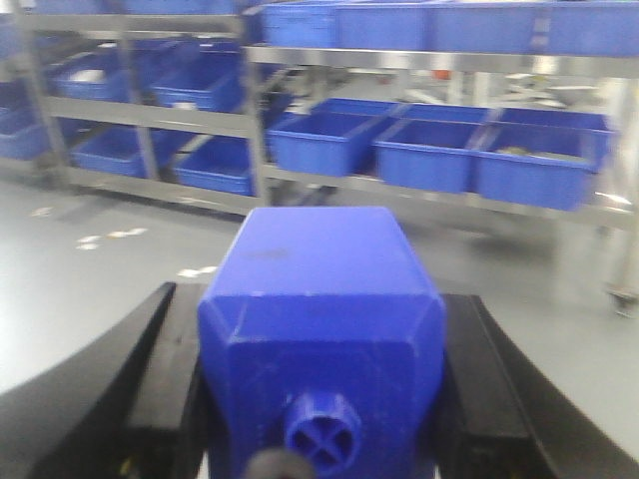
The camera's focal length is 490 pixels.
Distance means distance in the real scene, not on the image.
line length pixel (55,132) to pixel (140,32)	0.80 m
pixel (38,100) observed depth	2.61 m
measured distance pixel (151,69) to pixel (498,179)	1.76 m
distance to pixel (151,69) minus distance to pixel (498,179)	0.85 m
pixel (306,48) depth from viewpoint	1.90 m
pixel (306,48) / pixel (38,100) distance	1.56 m
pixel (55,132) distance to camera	2.69 m
